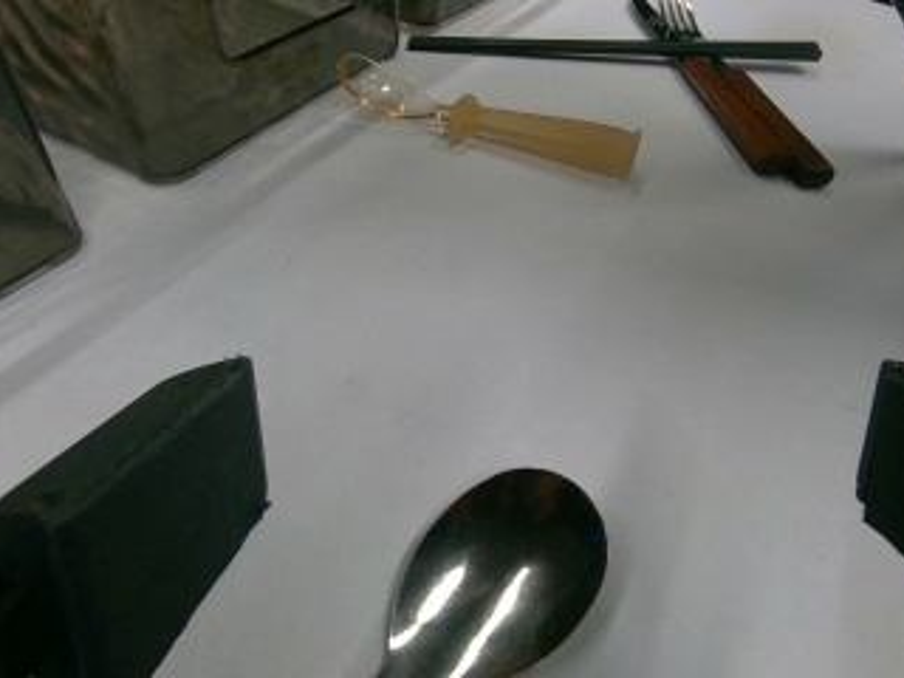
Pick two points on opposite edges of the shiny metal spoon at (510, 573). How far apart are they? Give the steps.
Actual size ≈ 4.4 cm
Edge pixels: (402, 573), (605, 573)
Size in pixels = 605 − 402 = 203 px
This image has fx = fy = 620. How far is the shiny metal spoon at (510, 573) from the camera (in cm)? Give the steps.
Depth = focal length × actual size / size in pixels = 620 × 4.4 / 203 = 13.4 cm
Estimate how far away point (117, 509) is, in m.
0.061
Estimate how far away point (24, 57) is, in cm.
19.9
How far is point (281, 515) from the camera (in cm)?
14.3
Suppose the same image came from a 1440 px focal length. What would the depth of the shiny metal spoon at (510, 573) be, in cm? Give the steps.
Depth = focal length × actual size / size in pixels = 1440 × 4.4 / 203 = 31.2 cm
